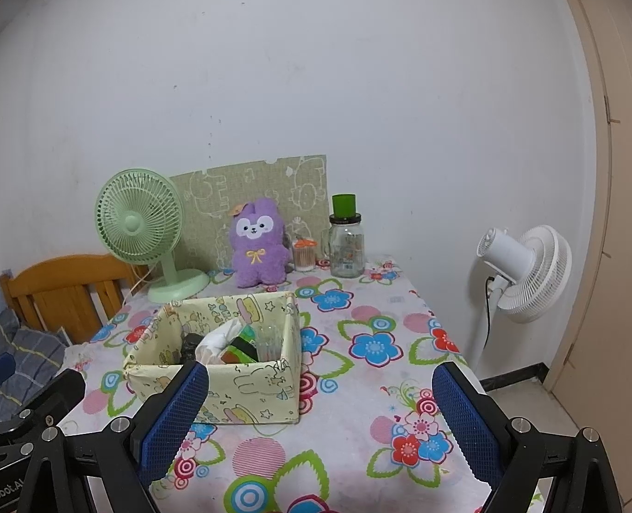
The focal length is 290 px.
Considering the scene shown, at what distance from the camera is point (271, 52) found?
59.6 centimetres

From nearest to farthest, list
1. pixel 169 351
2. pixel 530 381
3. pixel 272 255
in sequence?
pixel 169 351 → pixel 272 255 → pixel 530 381

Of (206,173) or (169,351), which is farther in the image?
(206,173)

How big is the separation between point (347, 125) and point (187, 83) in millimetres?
447

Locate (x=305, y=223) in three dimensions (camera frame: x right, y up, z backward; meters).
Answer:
(-0.027, 0.089, -0.755)

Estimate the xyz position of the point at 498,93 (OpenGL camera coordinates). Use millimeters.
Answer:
(546, 516, -631)

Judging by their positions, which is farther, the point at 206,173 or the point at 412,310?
the point at 206,173

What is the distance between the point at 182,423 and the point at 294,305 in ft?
0.973

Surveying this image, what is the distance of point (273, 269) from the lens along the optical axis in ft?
2.118

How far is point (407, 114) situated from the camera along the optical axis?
2.183ft

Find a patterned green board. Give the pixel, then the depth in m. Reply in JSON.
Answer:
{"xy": [210, 189], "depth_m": 0.712}

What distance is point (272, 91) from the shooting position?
63.6 centimetres

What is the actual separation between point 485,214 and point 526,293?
283 mm

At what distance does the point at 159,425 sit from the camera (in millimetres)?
66

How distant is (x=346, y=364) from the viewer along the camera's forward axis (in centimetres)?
37.7

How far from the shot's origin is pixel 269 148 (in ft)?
2.254

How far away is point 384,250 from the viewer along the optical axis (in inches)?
30.89

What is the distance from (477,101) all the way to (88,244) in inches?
50.27
